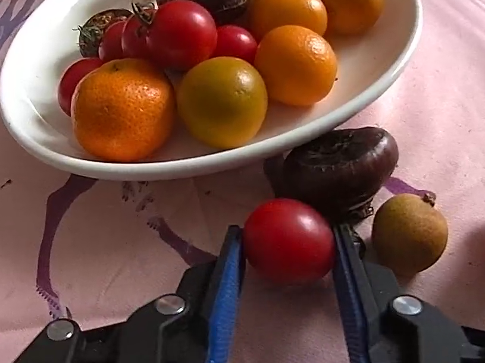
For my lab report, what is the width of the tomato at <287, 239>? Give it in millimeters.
29
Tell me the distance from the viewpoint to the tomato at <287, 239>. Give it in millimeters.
110
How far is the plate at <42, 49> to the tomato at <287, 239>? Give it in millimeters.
209
